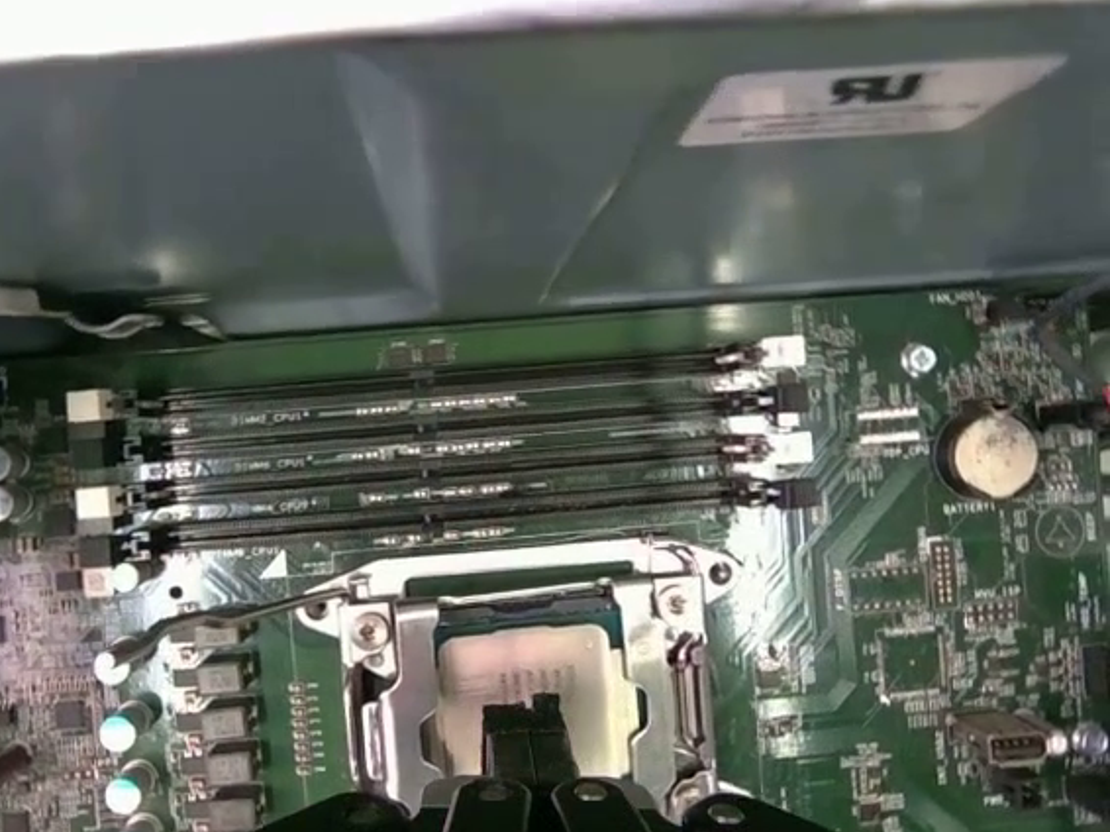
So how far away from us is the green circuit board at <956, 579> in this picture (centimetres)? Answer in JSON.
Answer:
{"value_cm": 18.5}
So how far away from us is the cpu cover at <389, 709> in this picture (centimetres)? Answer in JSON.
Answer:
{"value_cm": 16.8}
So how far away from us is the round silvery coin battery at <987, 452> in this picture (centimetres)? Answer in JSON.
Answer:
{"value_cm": 17.9}
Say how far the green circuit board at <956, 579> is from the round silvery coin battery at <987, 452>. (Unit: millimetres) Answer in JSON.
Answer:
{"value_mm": 32}
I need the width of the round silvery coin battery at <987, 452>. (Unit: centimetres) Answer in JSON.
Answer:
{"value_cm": 2.3}
